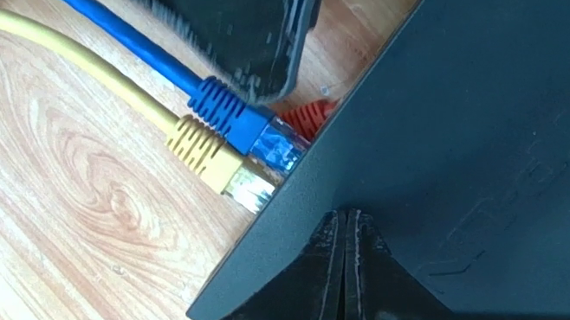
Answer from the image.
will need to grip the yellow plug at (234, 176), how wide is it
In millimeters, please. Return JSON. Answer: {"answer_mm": 13}
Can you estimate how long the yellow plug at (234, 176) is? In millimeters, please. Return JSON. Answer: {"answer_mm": 35}
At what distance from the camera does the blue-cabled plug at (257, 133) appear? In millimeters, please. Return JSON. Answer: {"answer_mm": 155}
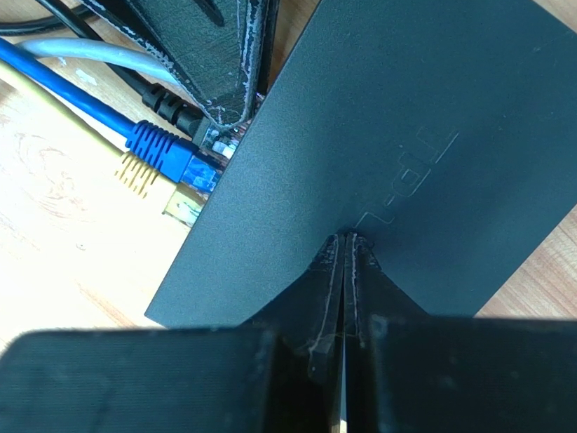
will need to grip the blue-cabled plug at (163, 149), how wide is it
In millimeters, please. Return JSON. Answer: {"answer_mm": 14}
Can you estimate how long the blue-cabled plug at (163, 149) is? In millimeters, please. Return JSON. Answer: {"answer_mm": 33}
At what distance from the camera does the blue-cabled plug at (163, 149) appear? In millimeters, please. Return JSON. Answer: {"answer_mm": 154}
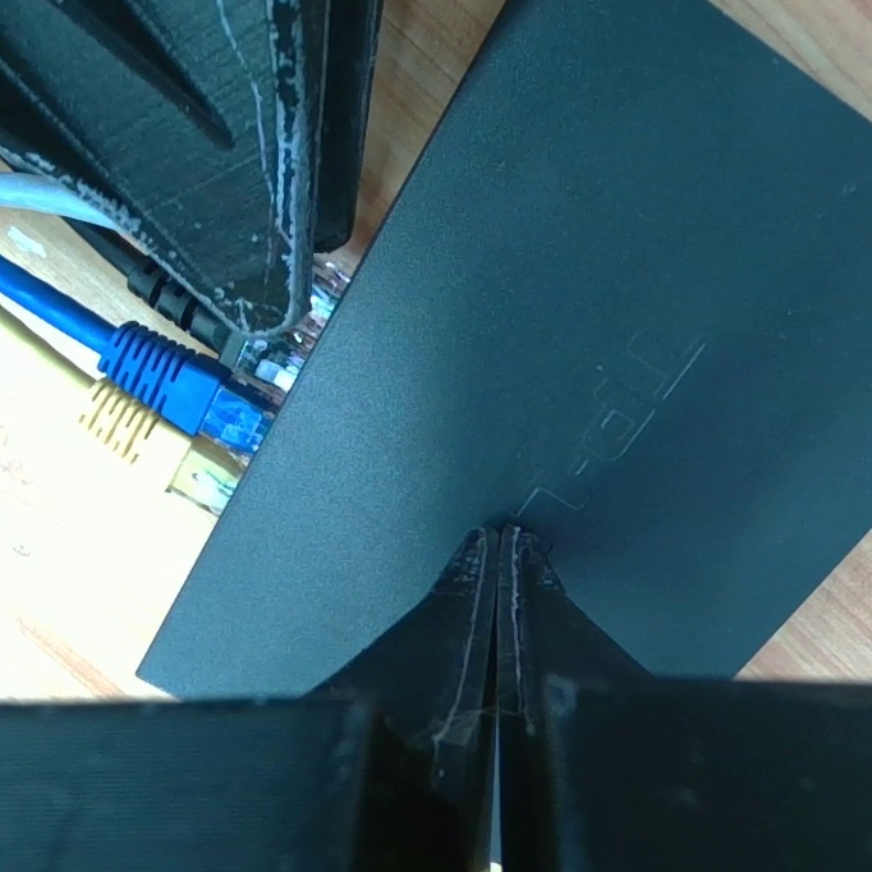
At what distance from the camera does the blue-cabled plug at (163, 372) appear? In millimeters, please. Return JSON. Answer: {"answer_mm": 153}
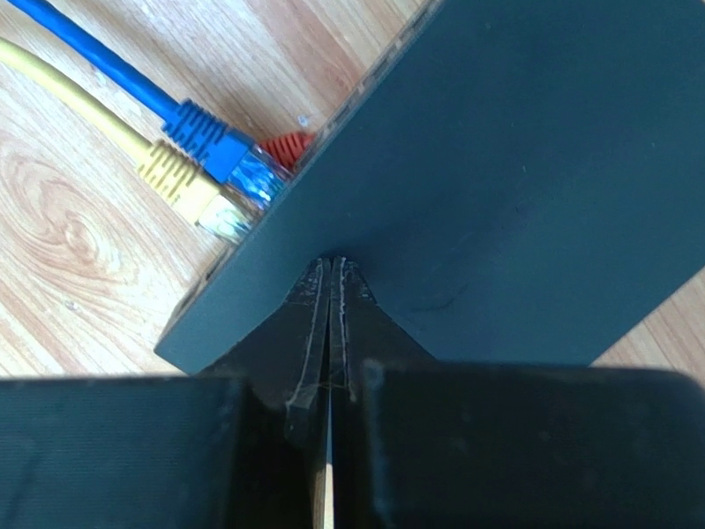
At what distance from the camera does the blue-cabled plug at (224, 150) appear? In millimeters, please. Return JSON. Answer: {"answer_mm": 153}
